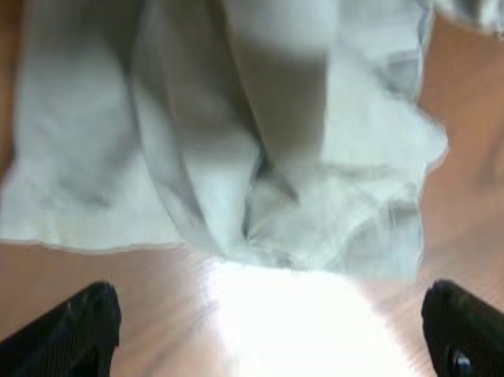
how far left or right do the fingers have to go to be in line with the grey garment seen at (225, 133)
No need to be exact. Spell it out.

left: three centimetres

Camera-to-grey garment seen at (225, 133) range? No need to be exact. Spell it out.

twenty-five centimetres

